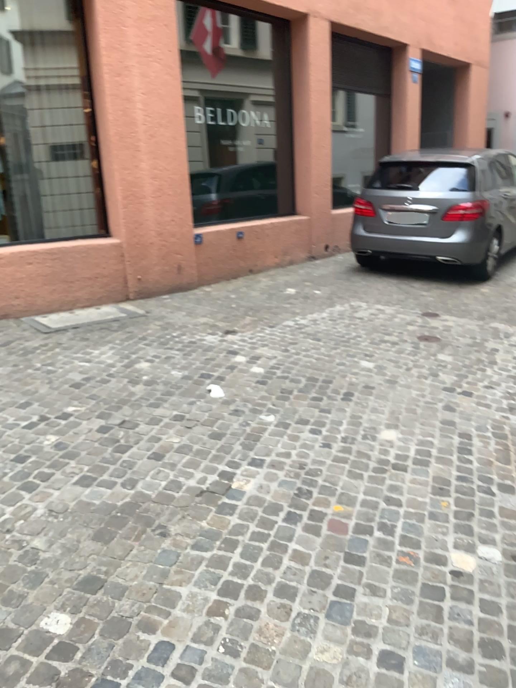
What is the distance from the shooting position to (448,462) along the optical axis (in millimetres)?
3100

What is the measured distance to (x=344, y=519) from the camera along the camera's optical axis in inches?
102

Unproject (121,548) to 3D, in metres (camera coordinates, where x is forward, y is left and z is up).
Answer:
(2.33, 0.55, -0.86)

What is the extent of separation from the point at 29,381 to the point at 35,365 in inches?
11.9

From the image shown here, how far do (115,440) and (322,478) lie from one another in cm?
114

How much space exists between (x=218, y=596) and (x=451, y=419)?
2078 millimetres

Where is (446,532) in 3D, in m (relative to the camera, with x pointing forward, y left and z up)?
(2.52, -0.83, -0.86)

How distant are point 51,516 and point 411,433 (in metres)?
2.04

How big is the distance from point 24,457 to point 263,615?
1586mm

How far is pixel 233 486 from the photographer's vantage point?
2814mm

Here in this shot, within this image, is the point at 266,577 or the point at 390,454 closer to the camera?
the point at 266,577

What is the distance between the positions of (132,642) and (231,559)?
1.72 ft

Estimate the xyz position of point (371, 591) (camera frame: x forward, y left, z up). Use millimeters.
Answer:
(2166, -428, -957)

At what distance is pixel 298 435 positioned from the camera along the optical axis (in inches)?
131

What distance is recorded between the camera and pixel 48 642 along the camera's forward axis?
1895 mm

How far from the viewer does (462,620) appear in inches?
81.3

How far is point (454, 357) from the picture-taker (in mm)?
4699

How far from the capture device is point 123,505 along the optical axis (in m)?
2.61

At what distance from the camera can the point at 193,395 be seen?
3.80 m
